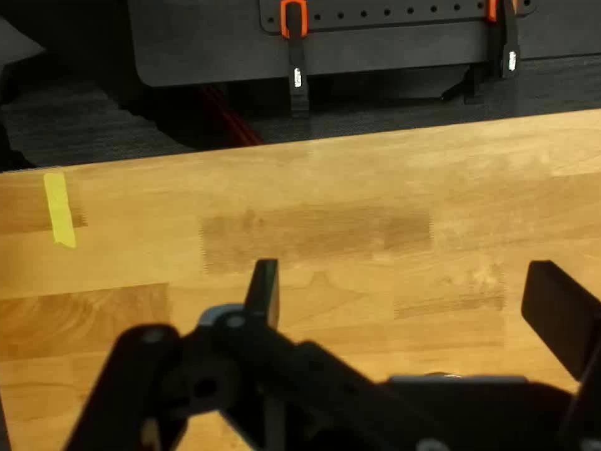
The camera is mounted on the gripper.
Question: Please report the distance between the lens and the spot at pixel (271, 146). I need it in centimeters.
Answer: The depth is 52.5 cm.

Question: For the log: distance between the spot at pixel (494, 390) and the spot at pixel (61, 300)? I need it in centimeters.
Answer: Somewhere around 57.4 cm.

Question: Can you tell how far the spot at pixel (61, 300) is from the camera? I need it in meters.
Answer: It's about 0.561 m away.

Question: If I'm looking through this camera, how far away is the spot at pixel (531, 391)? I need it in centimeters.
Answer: It's 9.2 cm away.

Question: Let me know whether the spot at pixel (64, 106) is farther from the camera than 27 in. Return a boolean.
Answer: True

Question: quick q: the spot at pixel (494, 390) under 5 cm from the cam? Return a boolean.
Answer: False

